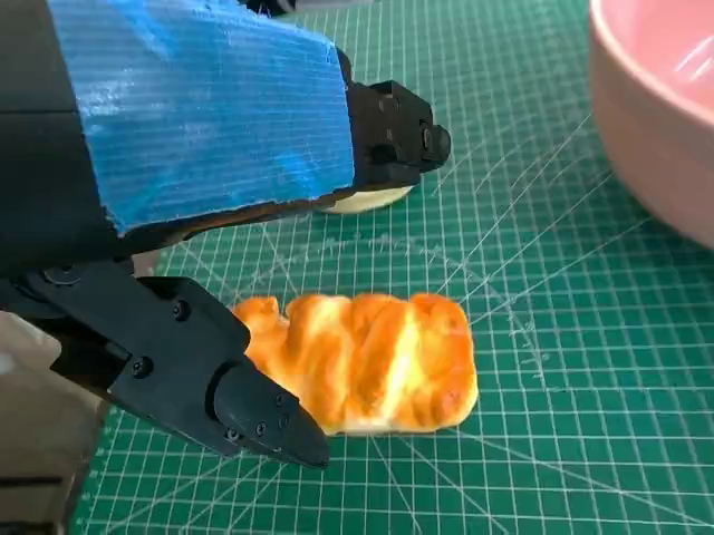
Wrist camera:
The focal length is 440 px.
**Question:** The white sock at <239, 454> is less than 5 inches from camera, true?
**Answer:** white sock not visible

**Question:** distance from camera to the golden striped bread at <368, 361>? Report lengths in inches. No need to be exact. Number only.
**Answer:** 7

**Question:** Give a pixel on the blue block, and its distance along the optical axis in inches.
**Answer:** can't see any blue block

